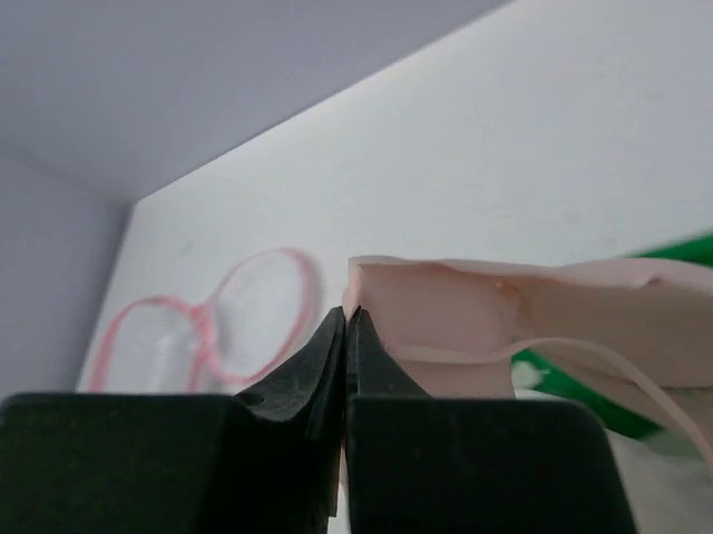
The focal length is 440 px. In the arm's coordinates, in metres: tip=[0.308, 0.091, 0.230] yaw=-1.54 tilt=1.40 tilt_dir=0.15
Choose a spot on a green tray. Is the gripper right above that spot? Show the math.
Green tray: at (696, 250)
Spot straight below the gripper: (547, 411)
Gap right in the image ≈ 0.112 m
Gap up in the image ≈ 0.069 m
Image right, in the arm's axes = (cos(yaw), sin(yaw)) = (cos(-1.54), sin(-1.54)) = (0.031, -1.000)
Image up, in the arm's axes = (-sin(yaw), cos(yaw)) = (1.000, 0.031)
Move = gap right × image right + gap up × image up = 0.112 × (0.031, -1.000) + 0.069 × (1.000, 0.031) = (0.072, -0.110) m
New position = tip + move = (0.308, 0.091) + (0.072, -0.110) = (0.380, -0.019) m
Distance to move = √(0.072² + (-0.110)²) = 0.131 m
Lined up (within 0.02 m)? 0.131 ≥ 0.02, so no
